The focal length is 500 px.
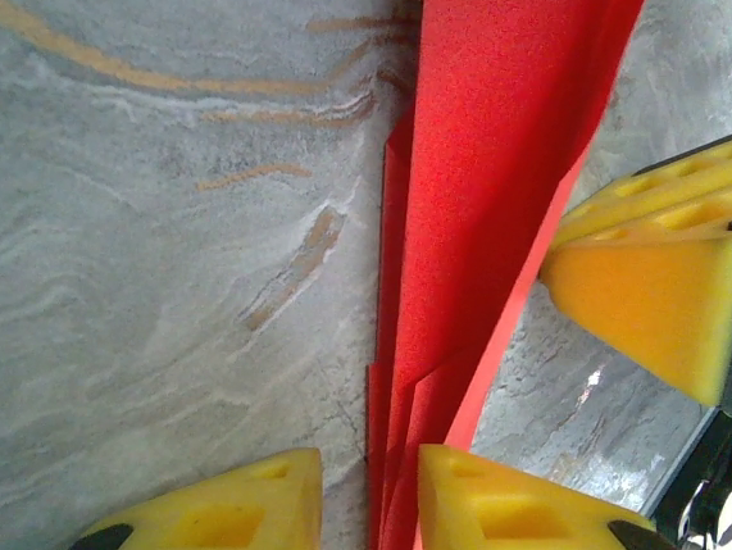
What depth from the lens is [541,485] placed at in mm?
72

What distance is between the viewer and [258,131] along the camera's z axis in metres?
0.072

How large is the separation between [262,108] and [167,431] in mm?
49

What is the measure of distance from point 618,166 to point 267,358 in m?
0.117

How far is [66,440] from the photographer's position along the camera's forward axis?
0.210ft

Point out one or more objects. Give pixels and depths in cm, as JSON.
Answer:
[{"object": "red paper", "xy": [495, 167], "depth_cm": 10.3}]

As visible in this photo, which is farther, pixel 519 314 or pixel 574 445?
pixel 574 445

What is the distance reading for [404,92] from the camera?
3.47 inches

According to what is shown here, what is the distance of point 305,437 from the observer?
0.090 m

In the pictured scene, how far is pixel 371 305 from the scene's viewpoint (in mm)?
94

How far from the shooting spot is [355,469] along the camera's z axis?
0.100 metres

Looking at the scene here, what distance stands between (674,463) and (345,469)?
0.227m

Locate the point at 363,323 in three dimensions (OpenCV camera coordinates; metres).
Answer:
(-0.001, 0.009, 0.093)

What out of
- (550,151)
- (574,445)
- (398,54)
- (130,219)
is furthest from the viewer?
(574,445)

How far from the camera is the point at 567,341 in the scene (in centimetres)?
14.7

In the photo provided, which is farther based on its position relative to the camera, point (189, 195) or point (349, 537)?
point (349, 537)

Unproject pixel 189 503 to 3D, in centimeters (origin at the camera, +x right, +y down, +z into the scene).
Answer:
(-2.5, 3.2, 6.9)

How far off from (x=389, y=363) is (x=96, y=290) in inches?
2.12
